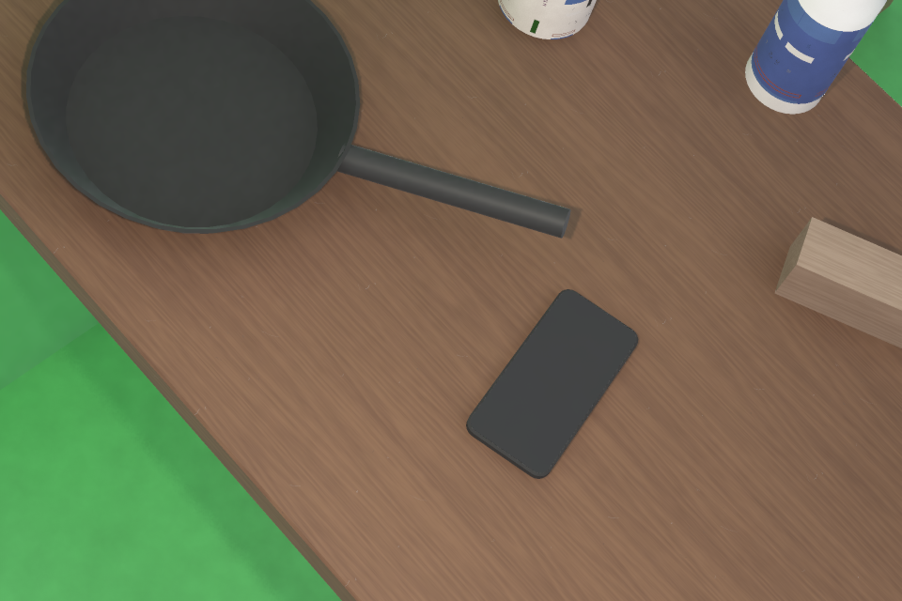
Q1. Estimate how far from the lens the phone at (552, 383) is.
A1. 123 centimeters

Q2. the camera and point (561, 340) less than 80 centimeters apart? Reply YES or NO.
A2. NO

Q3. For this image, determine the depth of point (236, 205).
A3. 125 centimeters

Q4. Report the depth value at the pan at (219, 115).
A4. 128 centimeters

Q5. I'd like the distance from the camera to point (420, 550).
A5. 116 centimeters

